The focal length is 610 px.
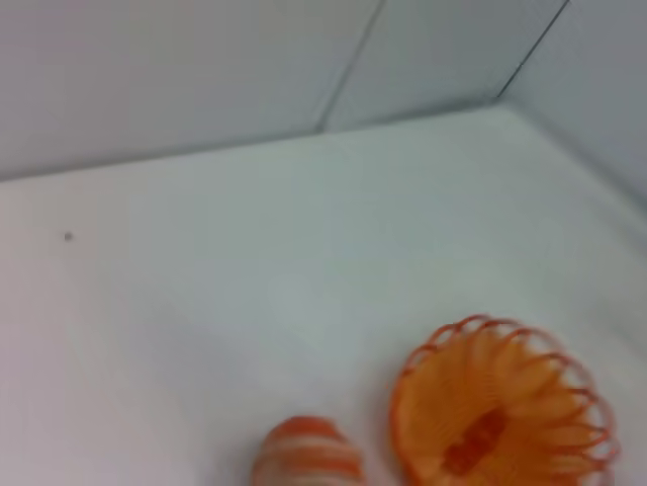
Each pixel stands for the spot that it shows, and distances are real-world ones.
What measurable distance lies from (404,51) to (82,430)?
0.44 metres

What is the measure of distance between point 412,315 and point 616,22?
0.48m

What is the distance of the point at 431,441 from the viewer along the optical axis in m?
0.39

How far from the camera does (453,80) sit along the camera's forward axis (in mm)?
708

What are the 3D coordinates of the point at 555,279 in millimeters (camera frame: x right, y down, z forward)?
(227, 33, 590)

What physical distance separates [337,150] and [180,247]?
229 mm

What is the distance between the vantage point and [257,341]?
1.302 feet

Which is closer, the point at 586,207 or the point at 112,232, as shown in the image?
the point at 112,232

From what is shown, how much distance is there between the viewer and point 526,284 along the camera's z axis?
566mm

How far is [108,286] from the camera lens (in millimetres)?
385

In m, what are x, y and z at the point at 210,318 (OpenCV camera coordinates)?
(-0.068, 0.047, 0.396)

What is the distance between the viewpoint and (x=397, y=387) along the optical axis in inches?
16.06

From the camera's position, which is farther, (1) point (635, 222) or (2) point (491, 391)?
(1) point (635, 222)

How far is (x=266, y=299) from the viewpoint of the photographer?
0.43m

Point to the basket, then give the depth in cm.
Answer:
(500,406), 42.5 cm

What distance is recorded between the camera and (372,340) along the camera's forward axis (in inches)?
17.22

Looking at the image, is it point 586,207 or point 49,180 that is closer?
point 49,180

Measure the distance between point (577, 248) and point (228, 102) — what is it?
399 mm
